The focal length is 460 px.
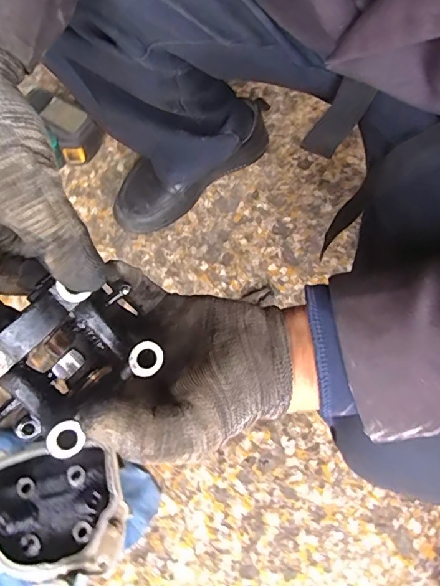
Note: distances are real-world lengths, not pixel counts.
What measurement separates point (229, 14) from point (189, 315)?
232 mm

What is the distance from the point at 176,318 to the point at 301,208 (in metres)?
0.459

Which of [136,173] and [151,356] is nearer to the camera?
[151,356]

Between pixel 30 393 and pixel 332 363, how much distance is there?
15.6 centimetres

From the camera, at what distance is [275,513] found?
21.87 inches

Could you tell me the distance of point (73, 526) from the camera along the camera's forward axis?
1.612 ft

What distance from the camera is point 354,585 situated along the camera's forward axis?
53.7cm

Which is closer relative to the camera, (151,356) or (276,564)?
(151,356)

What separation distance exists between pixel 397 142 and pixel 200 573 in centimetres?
48.4

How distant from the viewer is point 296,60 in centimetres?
37.8

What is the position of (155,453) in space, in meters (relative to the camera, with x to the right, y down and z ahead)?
(-0.029, 0.071, 0.212)

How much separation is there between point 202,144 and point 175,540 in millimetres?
459

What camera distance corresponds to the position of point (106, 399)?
0.707 ft

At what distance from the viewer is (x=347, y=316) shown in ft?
0.837

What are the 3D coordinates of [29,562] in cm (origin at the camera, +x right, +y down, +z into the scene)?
(-18.9, 26.5, 47.2)

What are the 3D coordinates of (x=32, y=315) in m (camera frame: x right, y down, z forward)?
(-0.086, 0.010, 0.211)

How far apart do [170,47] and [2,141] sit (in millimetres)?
221

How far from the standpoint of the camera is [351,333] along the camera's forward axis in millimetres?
251

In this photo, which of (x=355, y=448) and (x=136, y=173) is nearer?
(x=355, y=448)

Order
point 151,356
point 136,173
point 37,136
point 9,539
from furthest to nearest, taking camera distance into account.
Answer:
point 136,173, point 9,539, point 151,356, point 37,136

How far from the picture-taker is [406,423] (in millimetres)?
259

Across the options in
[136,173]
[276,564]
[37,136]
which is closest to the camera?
[37,136]

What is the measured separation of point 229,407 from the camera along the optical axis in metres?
0.231
